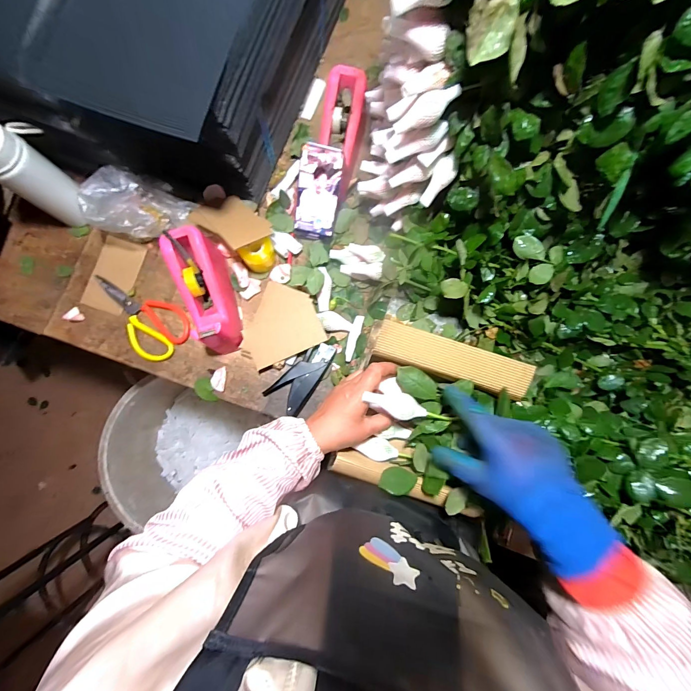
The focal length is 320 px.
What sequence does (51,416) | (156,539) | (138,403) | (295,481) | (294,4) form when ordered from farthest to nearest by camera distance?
(51,416) → (138,403) → (294,4) → (295,481) → (156,539)

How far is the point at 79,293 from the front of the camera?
598mm

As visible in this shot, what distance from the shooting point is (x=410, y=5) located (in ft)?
1.12

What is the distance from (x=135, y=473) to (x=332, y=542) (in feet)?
3.59

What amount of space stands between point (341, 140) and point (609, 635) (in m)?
0.73

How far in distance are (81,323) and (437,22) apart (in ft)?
2.31

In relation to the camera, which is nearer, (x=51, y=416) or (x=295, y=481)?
(x=295, y=481)

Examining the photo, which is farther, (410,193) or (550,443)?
(410,193)

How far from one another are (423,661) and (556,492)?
0.20 meters

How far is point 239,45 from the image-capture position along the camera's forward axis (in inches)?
17.12

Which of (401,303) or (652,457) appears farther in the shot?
(401,303)

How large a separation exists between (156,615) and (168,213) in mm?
605

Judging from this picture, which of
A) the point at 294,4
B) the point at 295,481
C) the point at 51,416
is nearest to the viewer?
the point at 295,481

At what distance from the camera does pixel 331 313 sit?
1.986 feet

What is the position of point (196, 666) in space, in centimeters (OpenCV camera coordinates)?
(-8.4, 18.2, 18.0)

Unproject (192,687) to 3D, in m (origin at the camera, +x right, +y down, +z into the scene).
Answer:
(-0.082, 0.184, 0.171)

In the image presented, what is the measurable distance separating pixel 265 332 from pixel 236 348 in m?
0.06

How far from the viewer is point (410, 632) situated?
21.2 centimetres

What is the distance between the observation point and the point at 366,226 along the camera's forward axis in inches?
25.06

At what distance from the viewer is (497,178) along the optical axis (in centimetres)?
44.1

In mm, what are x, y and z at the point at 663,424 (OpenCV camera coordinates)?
(524, 131, 536)

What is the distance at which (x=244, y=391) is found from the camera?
0.60 meters

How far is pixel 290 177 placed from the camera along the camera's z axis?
0.63 meters
